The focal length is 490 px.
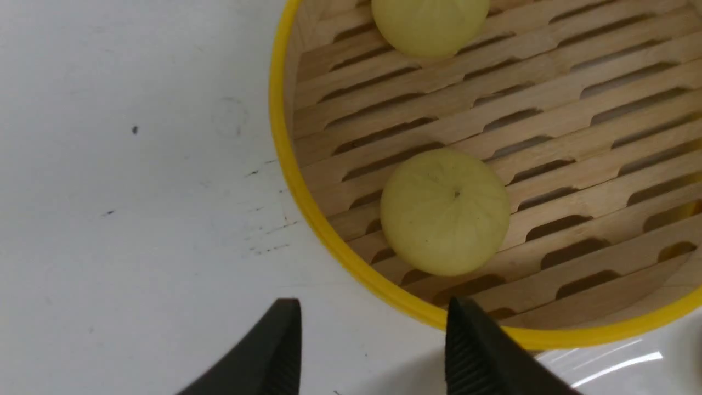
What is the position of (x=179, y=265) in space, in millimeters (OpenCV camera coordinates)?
(-95, 34, 270)

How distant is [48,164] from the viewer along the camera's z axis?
287 mm

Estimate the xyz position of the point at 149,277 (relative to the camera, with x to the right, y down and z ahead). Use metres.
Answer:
(-0.111, 0.040, 0.270)

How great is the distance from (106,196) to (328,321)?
144mm

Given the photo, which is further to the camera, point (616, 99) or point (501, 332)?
point (616, 99)

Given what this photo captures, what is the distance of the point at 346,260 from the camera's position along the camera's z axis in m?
0.213

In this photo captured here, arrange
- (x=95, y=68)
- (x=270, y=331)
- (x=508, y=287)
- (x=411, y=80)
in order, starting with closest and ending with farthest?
(x=270, y=331) → (x=508, y=287) → (x=411, y=80) → (x=95, y=68)

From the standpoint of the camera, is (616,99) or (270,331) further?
(616,99)

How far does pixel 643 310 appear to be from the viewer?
0.200 meters

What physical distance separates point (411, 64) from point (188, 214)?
0.478 feet

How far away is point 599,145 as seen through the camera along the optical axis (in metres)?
0.241

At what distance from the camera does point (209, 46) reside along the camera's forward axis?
29.5 cm

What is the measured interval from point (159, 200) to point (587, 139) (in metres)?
0.227

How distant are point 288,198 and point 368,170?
5.3 centimetres

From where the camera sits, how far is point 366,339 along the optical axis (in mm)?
255

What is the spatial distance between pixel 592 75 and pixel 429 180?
4.37 inches

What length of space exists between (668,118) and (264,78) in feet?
0.696

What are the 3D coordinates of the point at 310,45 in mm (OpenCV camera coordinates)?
(-23, -82, 258)

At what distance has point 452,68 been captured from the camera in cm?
25.5

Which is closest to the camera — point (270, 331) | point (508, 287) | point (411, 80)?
point (270, 331)

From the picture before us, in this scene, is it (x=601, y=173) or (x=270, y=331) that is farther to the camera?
(x=601, y=173)

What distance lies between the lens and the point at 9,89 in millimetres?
298

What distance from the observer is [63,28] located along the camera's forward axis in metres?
0.304
